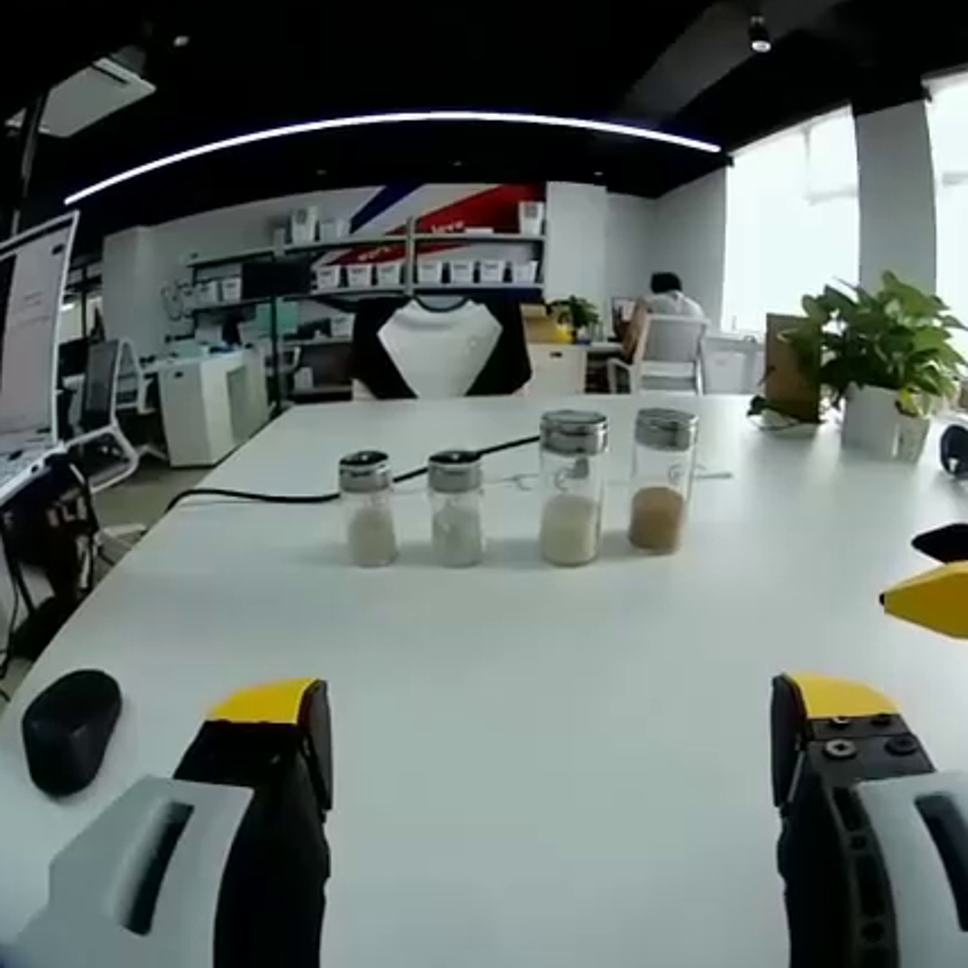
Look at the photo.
Edge to edge, how wide is the tallest? Tell me briefly.

The tallest is approximately 5.3 cm in width.

i need the depth for the tallest
Answer in a sentence.

The range from the camera to the tallest is 41.0 cm.

From the image, estimate how long the tallest really is. Tell me briefly.

Taking its longest dimension, the tallest measures about 13.4 cm.

Which is more close to camera, the potted plant or the white table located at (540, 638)? Answer in a sentence.

Of the potted plant and the white table, the one in front from the camera's view is the white table.

